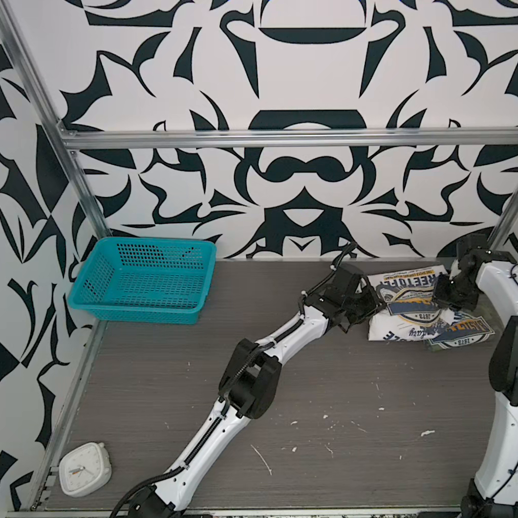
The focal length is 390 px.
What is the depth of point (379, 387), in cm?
96.3
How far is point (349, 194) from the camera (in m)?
1.10
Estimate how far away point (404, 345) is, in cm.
102.1
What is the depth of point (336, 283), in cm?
87.5
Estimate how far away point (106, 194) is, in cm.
109.3
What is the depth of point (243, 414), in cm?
69.5
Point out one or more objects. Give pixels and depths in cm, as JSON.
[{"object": "teal plastic basket", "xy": [148, 280], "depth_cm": 118.4}]
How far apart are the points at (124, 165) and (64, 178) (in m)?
0.16
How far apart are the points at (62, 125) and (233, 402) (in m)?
0.79
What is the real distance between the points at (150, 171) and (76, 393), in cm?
61.5
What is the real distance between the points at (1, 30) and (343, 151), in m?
0.76
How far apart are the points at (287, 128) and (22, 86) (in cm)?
59.1
